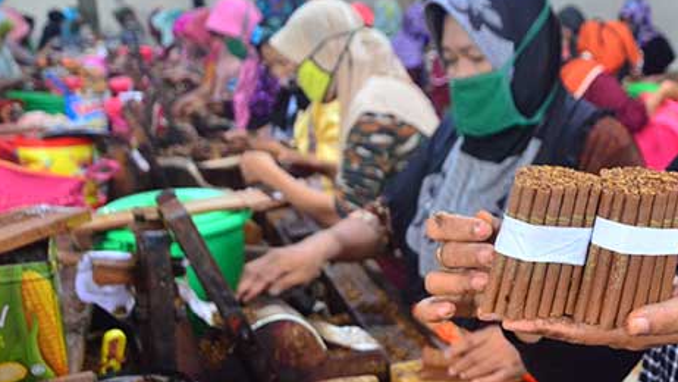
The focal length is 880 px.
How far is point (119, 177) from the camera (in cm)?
173.5
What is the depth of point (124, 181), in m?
1.744
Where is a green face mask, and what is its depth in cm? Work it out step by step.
Pixel: (495, 96)
Opposite edges: (464, 135), (549, 6)
Apparent size = sqrt((549 - 464)^2 + (135 - 6)^2) = 154 px
Physical size ≈ 21.9 cm
Distance from the camera = focal length * physical size / apparent size = 880 * 21.9 / 154 = 125.1 cm
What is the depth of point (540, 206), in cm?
57.8
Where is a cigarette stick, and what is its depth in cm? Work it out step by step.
Pixel: (620, 265)
Opposite edges: (606, 328), (633, 185)
Apparent size = sqrt((633 - 606)^2 + (328 - 185)^2) = 146 px
Physical size ≈ 9.3 cm
Distance from the camera = focal length * physical size / apparent size = 880 * 9.3 / 146 = 56.1 cm
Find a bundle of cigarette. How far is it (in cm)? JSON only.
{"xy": [586, 244], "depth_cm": 58.2}
